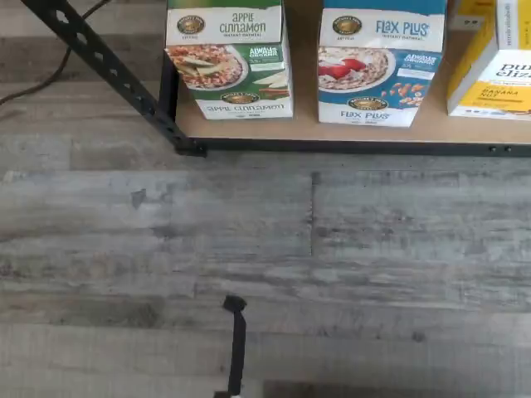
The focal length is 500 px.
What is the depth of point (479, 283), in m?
0.722
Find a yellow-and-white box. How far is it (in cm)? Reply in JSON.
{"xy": [490, 62], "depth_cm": 52.2}
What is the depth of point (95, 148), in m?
0.824
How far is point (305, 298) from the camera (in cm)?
74.7
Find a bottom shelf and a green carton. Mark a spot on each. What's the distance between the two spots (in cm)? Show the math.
Bottom shelf: at (331, 133), depth ~ 70.3 cm
Green carton: at (228, 58), depth ~ 53.8 cm
Gap in the image plane ~ 14.2 cm
Depth gap = 70.3 - 53.8 = 16.5 cm
Straight-line distance = sqrt(gap in the image plane**2 + depth gap**2) = sqrt(14.2**2 + 16.5**2) = 21.8 cm
